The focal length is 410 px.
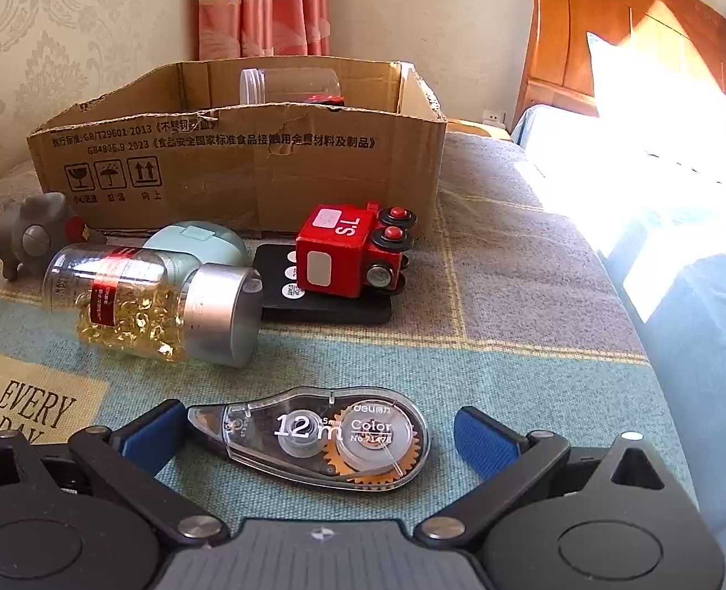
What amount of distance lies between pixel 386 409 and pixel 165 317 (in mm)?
87

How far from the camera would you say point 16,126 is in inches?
12.54

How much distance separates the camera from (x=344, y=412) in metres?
0.142

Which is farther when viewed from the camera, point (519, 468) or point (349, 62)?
point (349, 62)

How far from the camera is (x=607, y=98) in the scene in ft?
3.396

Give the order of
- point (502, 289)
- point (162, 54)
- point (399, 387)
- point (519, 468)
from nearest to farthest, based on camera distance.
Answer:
point (519, 468), point (399, 387), point (502, 289), point (162, 54)

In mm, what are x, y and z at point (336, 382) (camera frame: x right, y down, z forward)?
(-10, 36, 165)

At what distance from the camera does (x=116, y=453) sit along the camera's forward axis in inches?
2.77

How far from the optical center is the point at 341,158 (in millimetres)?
202

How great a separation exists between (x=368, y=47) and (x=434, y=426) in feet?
4.609

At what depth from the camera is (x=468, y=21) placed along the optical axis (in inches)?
45.79

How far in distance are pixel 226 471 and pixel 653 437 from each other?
7.50 inches

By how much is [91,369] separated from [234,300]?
84 mm

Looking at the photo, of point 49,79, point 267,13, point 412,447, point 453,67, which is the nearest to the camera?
point 412,447

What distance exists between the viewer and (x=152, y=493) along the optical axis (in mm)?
60

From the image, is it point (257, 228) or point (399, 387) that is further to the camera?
point (257, 228)

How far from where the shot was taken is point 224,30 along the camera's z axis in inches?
28.28

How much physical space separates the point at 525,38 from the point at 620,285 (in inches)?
40.71

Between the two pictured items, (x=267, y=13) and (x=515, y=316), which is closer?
(x=515, y=316)

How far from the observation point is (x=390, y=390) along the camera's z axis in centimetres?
14.9

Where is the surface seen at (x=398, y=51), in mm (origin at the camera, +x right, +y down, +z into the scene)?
(139, -837, 1244)

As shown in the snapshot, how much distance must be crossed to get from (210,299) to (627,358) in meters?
0.211

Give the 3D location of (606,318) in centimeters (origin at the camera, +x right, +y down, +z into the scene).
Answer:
(14.6, 1.2, 21.6)
